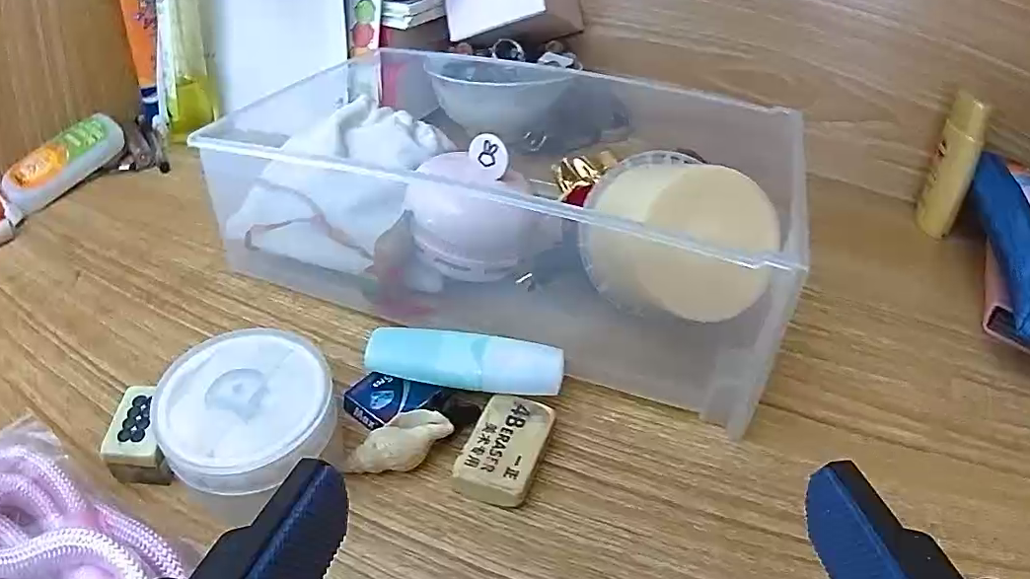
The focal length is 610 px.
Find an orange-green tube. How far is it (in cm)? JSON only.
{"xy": [61, 156], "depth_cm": 31.6}
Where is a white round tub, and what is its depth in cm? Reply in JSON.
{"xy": [244, 410], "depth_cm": 16.9}
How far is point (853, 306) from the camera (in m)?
0.29
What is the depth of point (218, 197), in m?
0.24
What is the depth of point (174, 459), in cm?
15.2
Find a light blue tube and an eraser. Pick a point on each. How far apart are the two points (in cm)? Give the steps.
Light blue tube: pixel (466, 363), depth ≈ 20.9 cm
Eraser: pixel (505, 450), depth ≈ 19.1 cm
Difference across the image ≈ 3.0 cm
Depth difference = 20.9 − 19.1 = 1.8 cm
Distance = √(difference across the image² + depth difference²) = √(3.0² + 1.8²) = 3.5 cm
